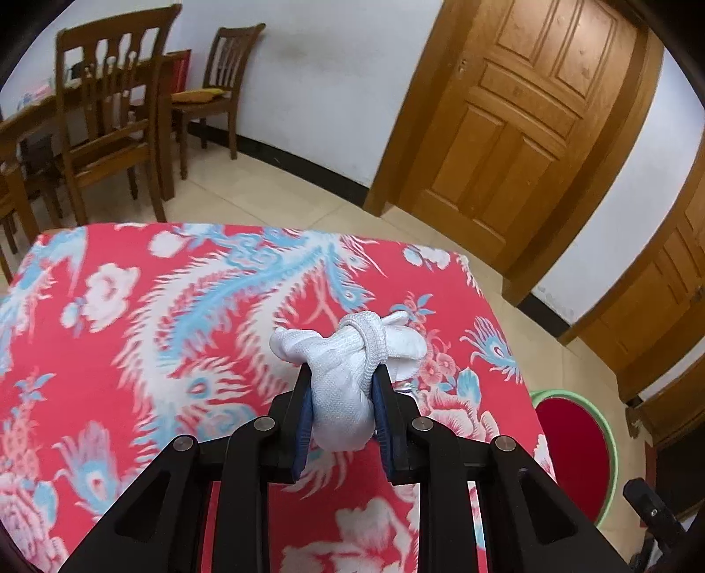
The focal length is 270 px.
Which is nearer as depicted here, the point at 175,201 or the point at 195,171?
the point at 175,201

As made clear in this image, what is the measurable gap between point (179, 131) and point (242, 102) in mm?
506

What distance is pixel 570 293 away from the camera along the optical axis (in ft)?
3.399

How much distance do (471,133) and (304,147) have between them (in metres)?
0.906

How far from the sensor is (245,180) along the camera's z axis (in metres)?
1.340

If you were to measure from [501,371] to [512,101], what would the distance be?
1.338m

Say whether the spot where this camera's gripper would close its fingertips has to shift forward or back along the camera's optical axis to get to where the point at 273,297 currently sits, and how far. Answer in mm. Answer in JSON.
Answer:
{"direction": "forward", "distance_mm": 86}

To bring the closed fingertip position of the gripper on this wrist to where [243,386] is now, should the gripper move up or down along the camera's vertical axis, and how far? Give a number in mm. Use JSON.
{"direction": "down", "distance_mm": 21}

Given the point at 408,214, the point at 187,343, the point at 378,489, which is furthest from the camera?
the point at 408,214

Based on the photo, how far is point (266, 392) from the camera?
166mm

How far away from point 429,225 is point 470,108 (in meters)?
0.717

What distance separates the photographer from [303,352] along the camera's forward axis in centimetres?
11.1

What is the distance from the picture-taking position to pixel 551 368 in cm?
104.9

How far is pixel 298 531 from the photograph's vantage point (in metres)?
0.114

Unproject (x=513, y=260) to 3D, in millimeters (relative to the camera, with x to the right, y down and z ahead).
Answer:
(949, -232, 1319)

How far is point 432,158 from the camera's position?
124.1 cm

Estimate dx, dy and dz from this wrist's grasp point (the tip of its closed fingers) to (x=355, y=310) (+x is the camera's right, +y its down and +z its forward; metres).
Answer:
(0.008, -0.027, 0.100)

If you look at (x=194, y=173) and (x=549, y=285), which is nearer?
(x=549, y=285)

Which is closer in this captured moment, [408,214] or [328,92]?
[328,92]

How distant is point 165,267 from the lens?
0.202 meters

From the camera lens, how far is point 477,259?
1422 mm

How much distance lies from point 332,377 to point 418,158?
1474mm

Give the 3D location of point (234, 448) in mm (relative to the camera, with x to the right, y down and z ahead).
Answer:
(-31, 41, 63)

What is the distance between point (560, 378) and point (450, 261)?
126.4cm

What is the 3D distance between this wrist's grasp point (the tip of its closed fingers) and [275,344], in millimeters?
37

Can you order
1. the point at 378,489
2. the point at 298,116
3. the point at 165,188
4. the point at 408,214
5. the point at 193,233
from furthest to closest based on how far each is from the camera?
the point at 408,214 → the point at 298,116 → the point at 165,188 → the point at 193,233 → the point at 378,489

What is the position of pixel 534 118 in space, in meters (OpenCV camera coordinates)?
(0.886, -0.861, 0.828)
